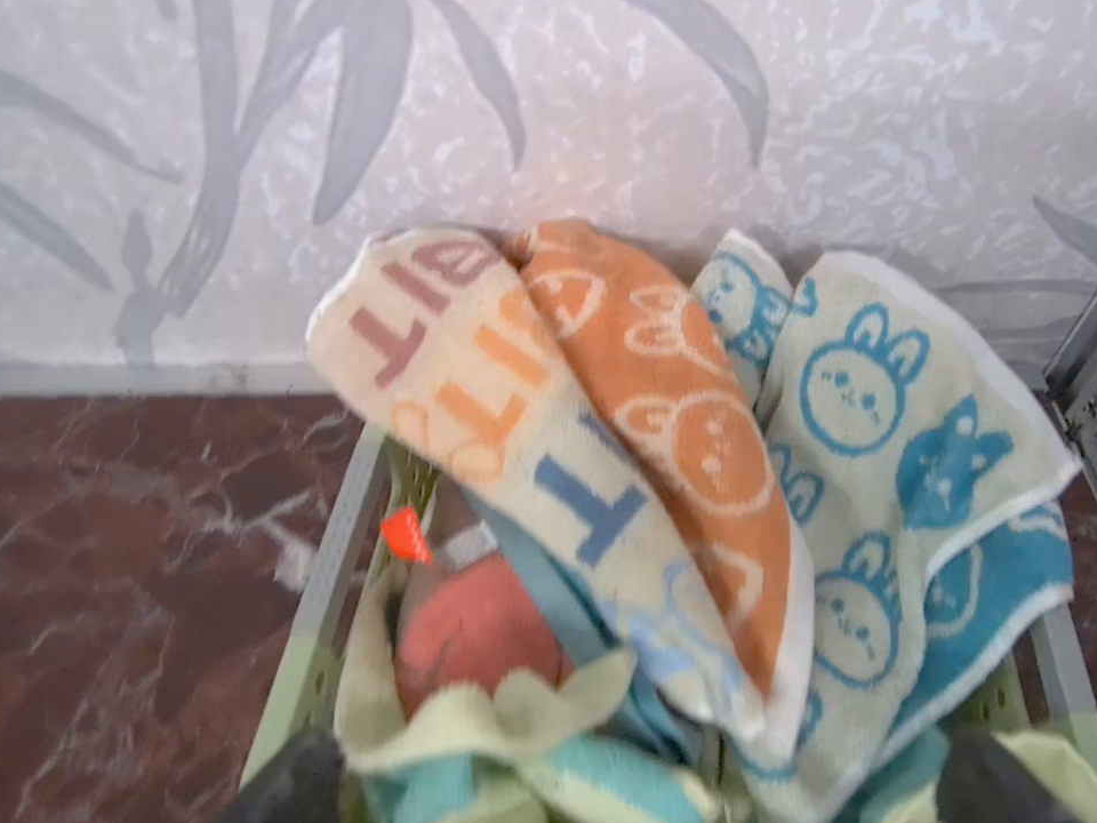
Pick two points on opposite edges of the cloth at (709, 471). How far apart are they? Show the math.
Physical size ≈ 21.7 cm
Opposite edges: (572, 220), (811, 658)
Size in the image = √((811 − 572)² + (658 − 220)²) = 499 px
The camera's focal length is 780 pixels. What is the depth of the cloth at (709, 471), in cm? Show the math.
Distance from the camera = focal length × physical size / size in the image = 780 × 21.7 / 499 = 33.9 cm
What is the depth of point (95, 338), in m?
0.475
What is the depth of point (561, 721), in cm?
25.5
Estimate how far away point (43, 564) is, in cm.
38.5
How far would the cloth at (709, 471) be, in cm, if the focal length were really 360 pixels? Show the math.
Distance from the camera = focal length × physical size / size in the image = 360 × 21.7 / 499 = 15.7 cm
